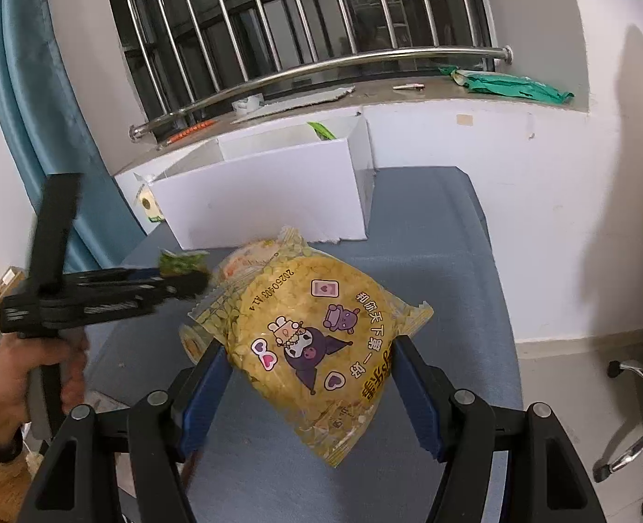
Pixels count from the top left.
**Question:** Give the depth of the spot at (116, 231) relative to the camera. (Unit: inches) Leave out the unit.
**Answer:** 26.1

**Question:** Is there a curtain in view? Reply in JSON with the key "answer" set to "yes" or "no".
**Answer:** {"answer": "yes"}

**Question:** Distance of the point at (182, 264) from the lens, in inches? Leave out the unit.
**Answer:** 8.9

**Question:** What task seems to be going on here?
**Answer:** Picking up or placing a snack pack

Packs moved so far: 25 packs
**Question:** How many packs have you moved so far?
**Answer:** 25 packs

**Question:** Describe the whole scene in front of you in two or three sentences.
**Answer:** A black gripper with blue pads is around a yellow cartoon-print snack pack above a grey-blue covered surface. Behind it is an open white box, below a window with metal bars and a ledge holding a few items. A person's hand holds a black device at the left, near a blue curtain.

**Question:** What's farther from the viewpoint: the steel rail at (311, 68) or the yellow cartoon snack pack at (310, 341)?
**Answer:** steel rail

